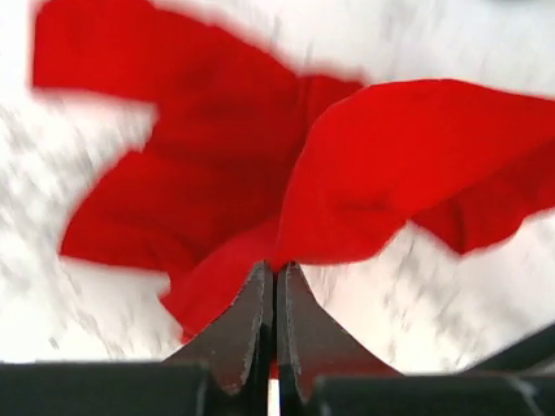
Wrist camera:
Question: Could you estimate how far the spot at (477, 63) is from the camera?
Answer: Somewhere near 22.9 in.

Question: The spot at (302, 319) or the spot at (104, 105), farther from camera?
Answer: It's the spot at (104, 105).

Question: Does the spot at (186, 215) or the spot at (259, 4) sit farther from the camera?
Answer: It would be the spot at (259, 4).

Question: In the actual world, the spot at (104, 105) is how far from the spot at (477, 63)?
Answer: My estimate is 16.2 in.

Question: does the spot at (480, 323) sit further than 12 in away from the lens
True or false?
Answer: True

Question: how far is it the spot at (259, 4) to the spot at (215, 326)
Answer: Estimated: 19.0 in.

